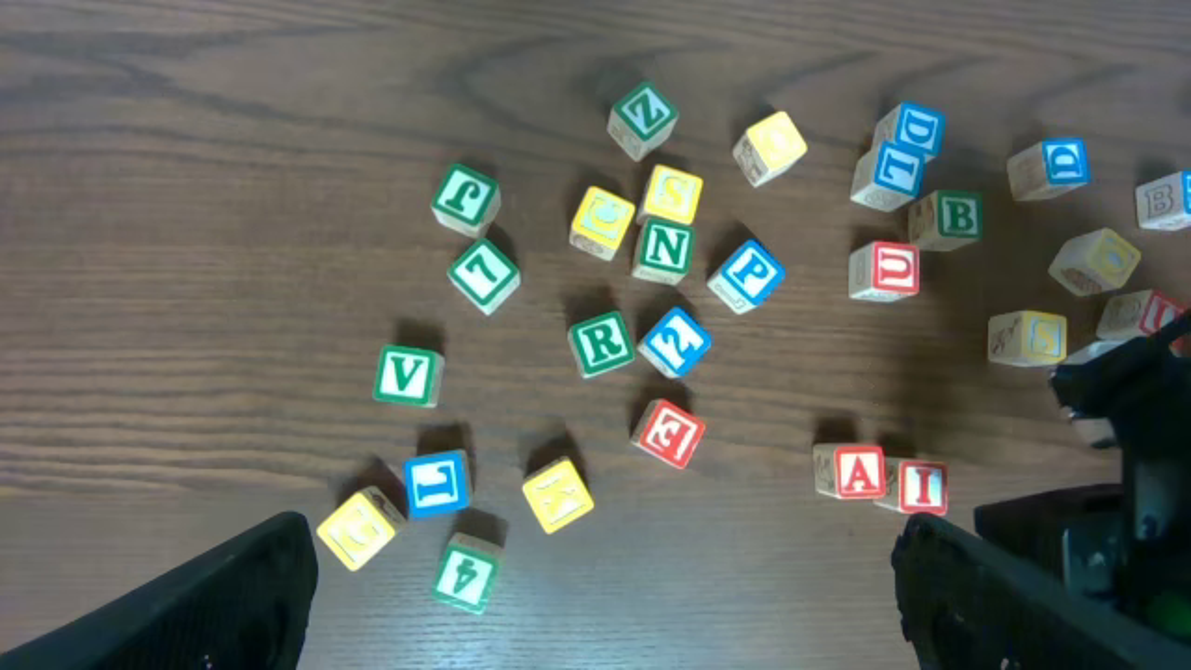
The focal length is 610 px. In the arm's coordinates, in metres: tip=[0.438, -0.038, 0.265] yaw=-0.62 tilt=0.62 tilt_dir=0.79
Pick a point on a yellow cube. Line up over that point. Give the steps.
Yellow cube: at (555, 492)
Spot straight below the gripper: (545, 465)
Gap right in the picture ≈ 0.005 m
Gap up in the picture ≈ -0.015 m
Picture right, in the arm's axes = (cos(yaw), sin(yaw)) = (cos(-0.62), sin(-0.62)) = (0.814, -0.581)
Picture up, in the arm's axes = (-sin(yaw), cos(yaw)) = (0.581, 0.814)
Move = gap right × picture right + gap up × picture up = 0.005 × (0.814, -0.581) + (-0.015) × (0.581, 0.814) = (-0.005, -0.015) m
Target = tip + move = (0.438, -0.038) + (-0.005, -0.015) = (0.433, -0.053) m
Distance to move = √((-0.005)² + (-0.015)²) = 0.016 m
Lined up to begin with (within 0.02 m)? 0.016 < 0.02, so yes
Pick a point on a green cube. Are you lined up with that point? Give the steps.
Green cube: at (466, 207)
Spot straight below the gripper: (545, 465)
Gap right in the picture ≈ -0.048 m
Gap up in the picture ≈ 0.144 m
Picture right, in the arm's axes = (cos(yaw), sin(yaw)) = (cos(-0.62), sin(-0.62)) = (0.814, -0.581)
Picture up, in the arm's axes = (-sin(yaw), cos(yaw)) = (0.581, 0.814)
Move = gap right × picture right + gap up × picture up = -0.048 × (0.814, -0.581) + 0.144 × (0.581, 0.814) = (0.045, 0.145) m
Target = tip + move = (0.438, -0.038) + (0.045, 0.145) = (0.483, 0.107) m
Distance to move = √(0.045² + 0.145²) = 0.152 m
Lined up (within 0.02 m)? 0.152 ≥ 0.02, so no
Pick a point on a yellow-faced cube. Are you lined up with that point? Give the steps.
Yellow-faced cube: at (602, 222)
Spot straight below the gripper: (545, 465)
Gap right in the picture ≈ 0.029 m
Gap up in the picture ≈ 0.138 m
Picture right, in the arm's axes = (cos(yaw), sin(yaw)) = (cos(-0.62), sin(-0.62)) = (0.814, -0.581)
Picture up, in the arm's axes = (-sin(yaw), cos(yaw)) = (0.581, 0.814)
Move = gap right × picture right + gap up × picture up = 0.029 × (0.814, -0.581) + 0.138 × (0.581, 0.814) = (0.104, 0.095) m
Target = tip + move = (0.438, -0.038) + (0.104, 0.095) = (0.542, 0.057) m
Distance to move = √(0.104² + 0.095²) = 0.141 m
Lined up (within 0.02 m)? 0.141 ≥ 0.02, so no
